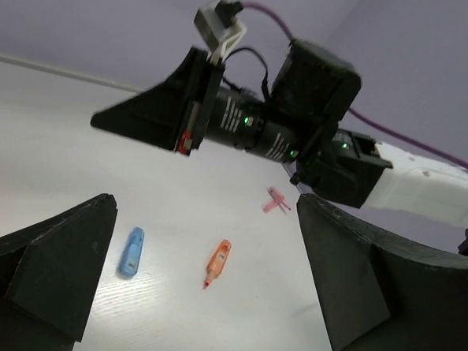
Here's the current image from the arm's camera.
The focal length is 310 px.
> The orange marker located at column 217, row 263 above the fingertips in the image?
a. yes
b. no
b. no
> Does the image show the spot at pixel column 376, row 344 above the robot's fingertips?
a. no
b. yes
a. no
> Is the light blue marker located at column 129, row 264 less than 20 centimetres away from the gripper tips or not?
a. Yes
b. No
b. No
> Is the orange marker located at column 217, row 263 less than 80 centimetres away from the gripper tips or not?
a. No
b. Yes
b. Yes
